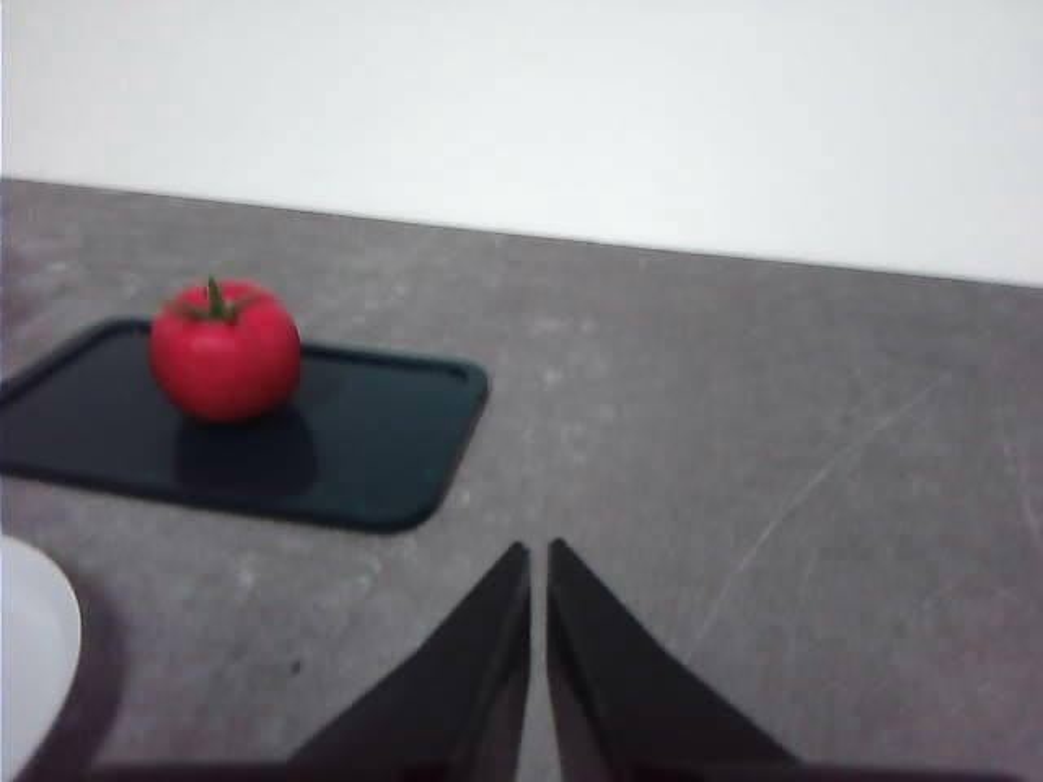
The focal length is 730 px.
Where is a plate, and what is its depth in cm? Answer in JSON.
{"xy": [41, 610], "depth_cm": 28.6}
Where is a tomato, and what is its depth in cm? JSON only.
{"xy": [225, 341], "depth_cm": 37.5}
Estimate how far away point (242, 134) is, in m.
0.721
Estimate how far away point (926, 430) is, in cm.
45.7
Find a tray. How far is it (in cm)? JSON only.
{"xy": [364, 448], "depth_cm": 39.8}
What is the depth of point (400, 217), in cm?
73.9
